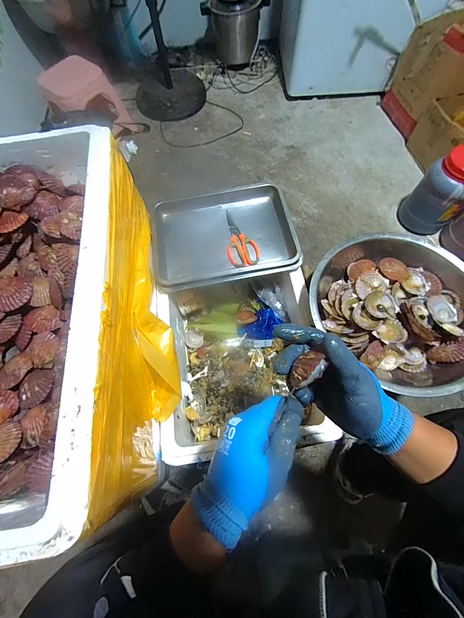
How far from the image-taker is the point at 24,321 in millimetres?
517

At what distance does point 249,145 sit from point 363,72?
706 millimetres

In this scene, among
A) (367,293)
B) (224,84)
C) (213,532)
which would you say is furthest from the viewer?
(224,84)

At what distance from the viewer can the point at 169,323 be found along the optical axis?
0.677 meters

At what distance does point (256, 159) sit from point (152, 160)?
1.686 ft

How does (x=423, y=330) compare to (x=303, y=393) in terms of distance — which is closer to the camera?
(x=303, y=393)

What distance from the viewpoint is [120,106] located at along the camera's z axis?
1.291 metres

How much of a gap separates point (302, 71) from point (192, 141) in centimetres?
67.3

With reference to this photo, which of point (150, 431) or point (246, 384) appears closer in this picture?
point (150, 431)

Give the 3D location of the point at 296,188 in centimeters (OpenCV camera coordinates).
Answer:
(29.1, -54.5, 119.7)

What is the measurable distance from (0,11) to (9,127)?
20.39 inches

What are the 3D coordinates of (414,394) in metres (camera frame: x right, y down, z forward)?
(0.351, 0.164, 0.508)

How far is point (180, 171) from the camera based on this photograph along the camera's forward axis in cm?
128.6

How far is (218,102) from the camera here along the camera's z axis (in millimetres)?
1461

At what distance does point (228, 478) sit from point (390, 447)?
190mm

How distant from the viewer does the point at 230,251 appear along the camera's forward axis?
2.398ft

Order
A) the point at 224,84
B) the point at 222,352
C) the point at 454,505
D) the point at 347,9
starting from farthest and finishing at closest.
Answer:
1. the point at 224,84
2. the point at 347,9
3. the point at 222,352
4. the point at 454,505

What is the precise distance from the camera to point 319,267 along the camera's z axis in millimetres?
626

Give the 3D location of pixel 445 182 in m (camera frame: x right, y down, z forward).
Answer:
(0.722, -0.429, 0.894)

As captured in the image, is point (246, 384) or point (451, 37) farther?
point (451, 37)

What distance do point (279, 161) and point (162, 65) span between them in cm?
77.7

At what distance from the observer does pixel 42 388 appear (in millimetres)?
478

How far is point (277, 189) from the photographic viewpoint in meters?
0.773
